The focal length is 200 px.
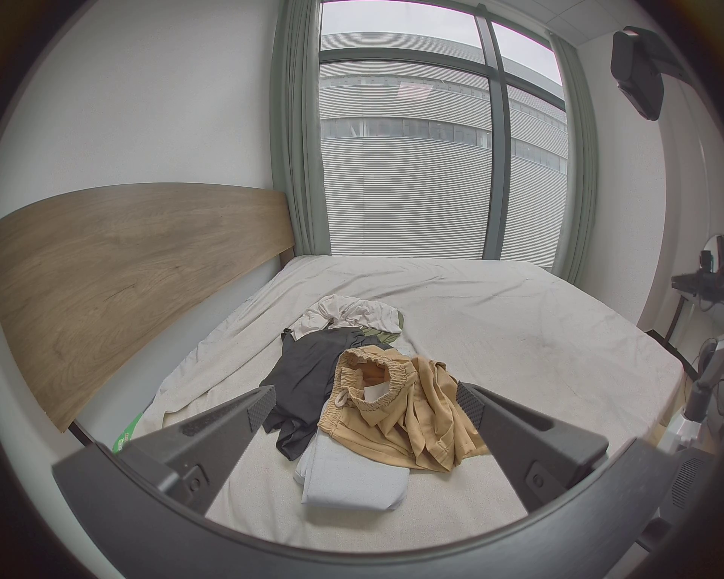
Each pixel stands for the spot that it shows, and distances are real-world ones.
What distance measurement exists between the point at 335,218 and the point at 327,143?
0.582 m

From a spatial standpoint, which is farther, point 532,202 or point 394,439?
point 532,202

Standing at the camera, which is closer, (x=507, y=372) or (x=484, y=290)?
(x=507, y=372)

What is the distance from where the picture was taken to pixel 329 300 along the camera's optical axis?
0.614 metres

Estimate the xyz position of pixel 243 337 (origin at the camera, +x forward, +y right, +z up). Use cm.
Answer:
(52.6, -35.7, -14.5)

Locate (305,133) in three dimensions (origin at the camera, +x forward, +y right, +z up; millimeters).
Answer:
(1028, -363, 1012)

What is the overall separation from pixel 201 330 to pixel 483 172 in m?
2.014

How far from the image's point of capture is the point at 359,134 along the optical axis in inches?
47.46

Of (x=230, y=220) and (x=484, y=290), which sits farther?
(x=484, y=290)

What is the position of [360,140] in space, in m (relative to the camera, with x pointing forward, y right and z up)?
(1.221, -0.007, 1.103)

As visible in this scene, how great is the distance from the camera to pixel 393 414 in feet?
0.926

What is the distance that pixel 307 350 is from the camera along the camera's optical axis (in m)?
0.434

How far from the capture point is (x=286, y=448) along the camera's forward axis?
0.237 m

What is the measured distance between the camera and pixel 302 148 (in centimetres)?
107.5

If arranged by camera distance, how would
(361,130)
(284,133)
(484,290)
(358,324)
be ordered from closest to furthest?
(358,324)
(484,290)
(284,133)
(361,130)

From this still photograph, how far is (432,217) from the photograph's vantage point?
4.654ft

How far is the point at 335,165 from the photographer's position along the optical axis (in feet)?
4.237

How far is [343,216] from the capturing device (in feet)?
4.670

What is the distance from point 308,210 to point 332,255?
15.55 inches

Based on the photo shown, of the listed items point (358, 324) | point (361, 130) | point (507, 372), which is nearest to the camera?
point (507, 372)

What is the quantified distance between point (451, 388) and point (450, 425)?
3.13 inches

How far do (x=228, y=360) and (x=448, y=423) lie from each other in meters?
0.518

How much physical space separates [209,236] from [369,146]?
124.7 cm
